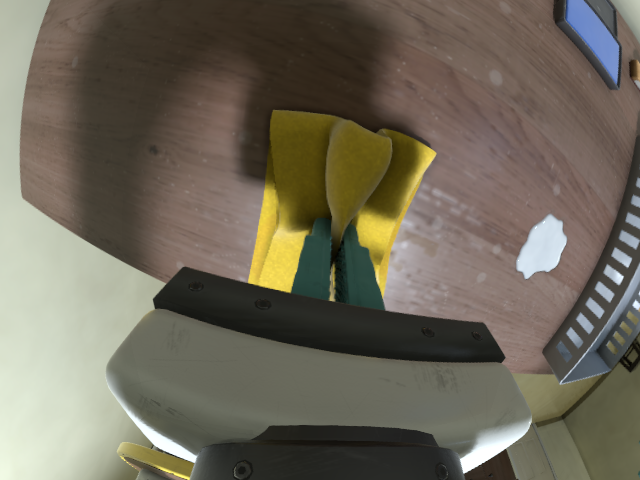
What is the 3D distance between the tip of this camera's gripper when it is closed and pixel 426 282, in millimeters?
92

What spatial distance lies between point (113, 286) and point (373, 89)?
0.876 m

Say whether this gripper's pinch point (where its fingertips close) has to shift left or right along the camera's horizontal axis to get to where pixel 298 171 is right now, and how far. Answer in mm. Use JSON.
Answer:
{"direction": "left", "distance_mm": 24}

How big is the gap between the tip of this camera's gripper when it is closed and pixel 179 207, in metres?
0.128

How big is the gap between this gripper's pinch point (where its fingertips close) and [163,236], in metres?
0.151

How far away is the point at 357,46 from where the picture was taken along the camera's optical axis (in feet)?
0.439

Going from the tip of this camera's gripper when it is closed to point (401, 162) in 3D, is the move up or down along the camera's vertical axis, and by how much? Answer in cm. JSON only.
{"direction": "up", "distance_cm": 4.7}

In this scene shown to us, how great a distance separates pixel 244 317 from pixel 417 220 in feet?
0.510

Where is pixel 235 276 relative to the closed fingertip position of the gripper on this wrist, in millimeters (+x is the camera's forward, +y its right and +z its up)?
(23, -83, -35)

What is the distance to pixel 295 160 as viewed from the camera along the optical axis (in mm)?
162

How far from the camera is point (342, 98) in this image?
0.492ft

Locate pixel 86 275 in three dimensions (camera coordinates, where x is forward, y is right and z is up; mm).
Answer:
(472, -631, -96)

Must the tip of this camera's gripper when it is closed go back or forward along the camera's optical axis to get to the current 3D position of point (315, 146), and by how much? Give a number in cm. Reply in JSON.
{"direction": "back", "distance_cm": 2.8}

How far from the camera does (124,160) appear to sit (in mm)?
171

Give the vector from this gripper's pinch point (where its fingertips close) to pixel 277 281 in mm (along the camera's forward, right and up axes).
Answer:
(15, -44, -37)

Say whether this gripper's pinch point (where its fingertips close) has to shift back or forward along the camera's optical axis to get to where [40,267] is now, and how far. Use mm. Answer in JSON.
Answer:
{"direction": "forward", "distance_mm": 114}

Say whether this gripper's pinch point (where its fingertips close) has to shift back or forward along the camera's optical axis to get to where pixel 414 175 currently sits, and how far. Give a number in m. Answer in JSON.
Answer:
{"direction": "back", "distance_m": 0.028}

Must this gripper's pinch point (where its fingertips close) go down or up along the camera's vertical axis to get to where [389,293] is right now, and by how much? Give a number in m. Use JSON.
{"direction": "down", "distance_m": 0.049}

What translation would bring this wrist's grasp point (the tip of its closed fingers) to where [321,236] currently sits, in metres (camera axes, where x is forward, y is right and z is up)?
(-0.039, -0.009, -0.001)

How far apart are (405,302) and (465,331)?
14.3cm
